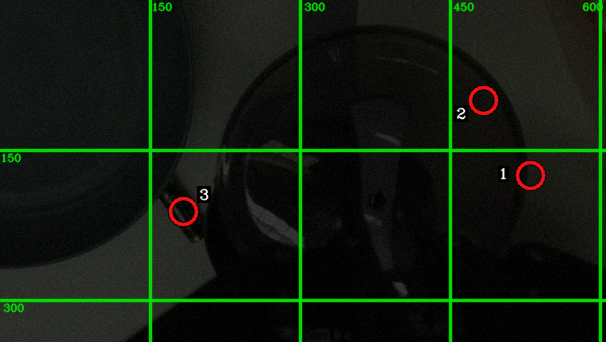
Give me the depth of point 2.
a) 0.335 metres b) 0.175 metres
b)
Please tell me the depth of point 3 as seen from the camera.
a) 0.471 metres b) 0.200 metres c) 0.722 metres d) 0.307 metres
d)
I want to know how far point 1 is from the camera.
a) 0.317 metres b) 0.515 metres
a)
